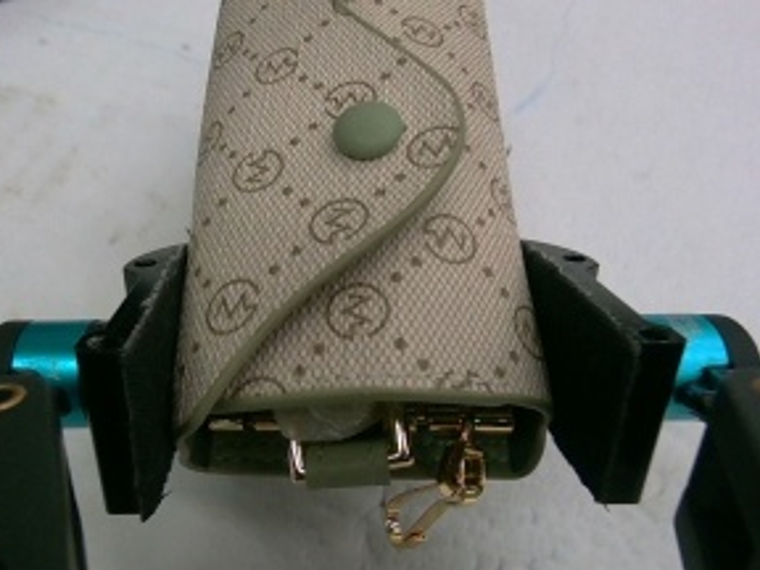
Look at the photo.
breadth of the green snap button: 1 centimeter
